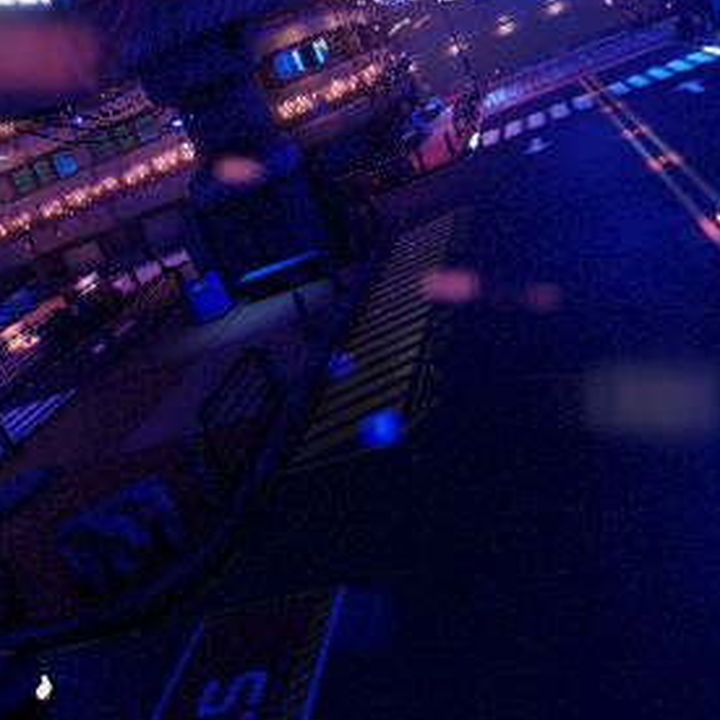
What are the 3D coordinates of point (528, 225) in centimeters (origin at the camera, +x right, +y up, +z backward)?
(407, 337, -2019)

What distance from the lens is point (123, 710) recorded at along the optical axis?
9.27 meters

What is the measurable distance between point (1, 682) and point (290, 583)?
10.3 ft

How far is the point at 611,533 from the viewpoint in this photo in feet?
28.5

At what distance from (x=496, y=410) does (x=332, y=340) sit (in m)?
6.16

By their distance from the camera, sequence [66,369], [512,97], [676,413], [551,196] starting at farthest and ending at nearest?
[512,97]
[66,369]
[551,196]
[676,413]

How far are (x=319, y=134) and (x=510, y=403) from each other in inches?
1116

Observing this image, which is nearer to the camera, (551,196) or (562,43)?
(551,196)

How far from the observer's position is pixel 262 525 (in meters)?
11.7

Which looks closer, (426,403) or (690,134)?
(426,403)

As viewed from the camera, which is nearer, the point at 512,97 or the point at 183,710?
the point at 183,710

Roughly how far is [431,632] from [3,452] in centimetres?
1410

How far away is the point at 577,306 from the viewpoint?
14.3 meters

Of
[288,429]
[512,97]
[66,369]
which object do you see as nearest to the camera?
[288,429]

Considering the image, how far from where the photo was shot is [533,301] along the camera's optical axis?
605 inches

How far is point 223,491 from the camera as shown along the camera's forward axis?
1271 centimetres

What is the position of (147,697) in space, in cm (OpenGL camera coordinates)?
(-223, -340, -931)

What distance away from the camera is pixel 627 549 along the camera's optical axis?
8393 mm

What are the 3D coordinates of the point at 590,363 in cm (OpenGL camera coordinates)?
(326, 4, -1217)

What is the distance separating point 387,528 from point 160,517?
129 inches

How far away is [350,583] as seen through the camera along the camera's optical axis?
969 cm

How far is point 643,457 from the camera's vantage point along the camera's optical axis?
9614mm

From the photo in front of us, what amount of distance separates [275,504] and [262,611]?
2369mm
